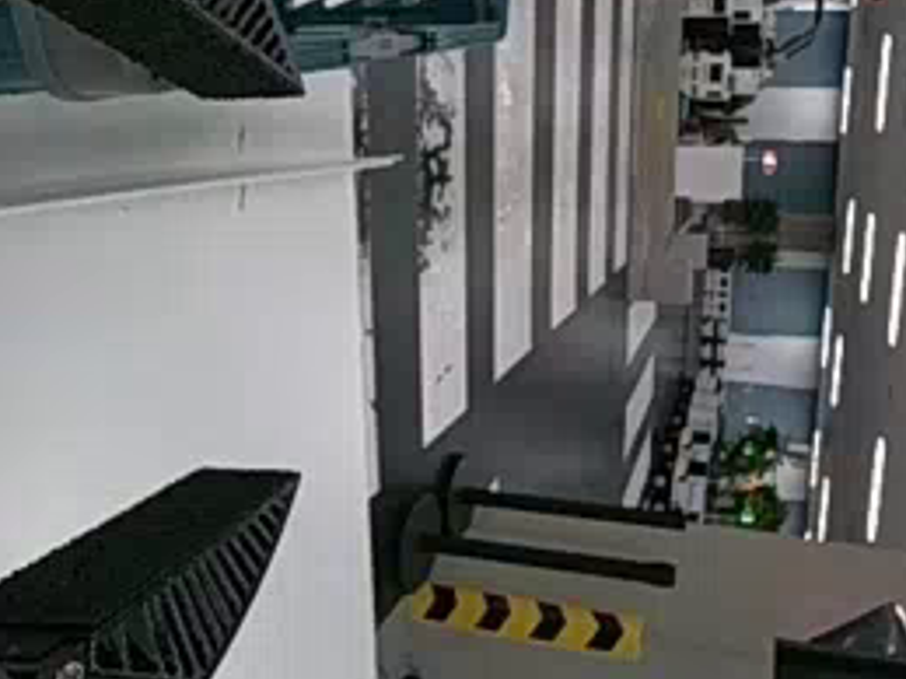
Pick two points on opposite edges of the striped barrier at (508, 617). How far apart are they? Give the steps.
True size ≈ 77.9 cm
Endpoints: (413, 601), (641, 641)
Apparent size = √((641 - 413)² + (641 - 601)²) = 231 px
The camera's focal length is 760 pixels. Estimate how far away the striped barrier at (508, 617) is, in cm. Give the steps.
Distance = focal length · true size / apparent size = 760 · 77.9 / 231 = 256.3 cm
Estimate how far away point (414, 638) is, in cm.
260.2
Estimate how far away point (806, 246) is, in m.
12.955
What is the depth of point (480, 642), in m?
2.547
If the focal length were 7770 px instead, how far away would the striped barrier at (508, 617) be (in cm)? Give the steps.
Distance = focal length · true size / apparent size = 7770 · 77.9 / 231 = 2620.3 cm
